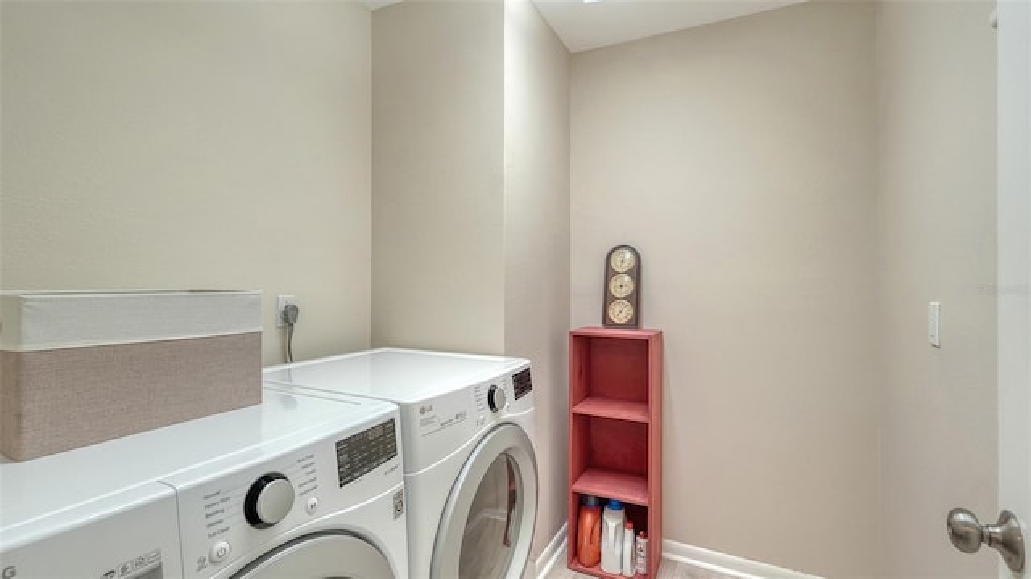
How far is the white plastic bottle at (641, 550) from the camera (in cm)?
185.4
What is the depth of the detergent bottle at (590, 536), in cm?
192.7
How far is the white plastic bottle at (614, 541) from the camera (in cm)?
187.4
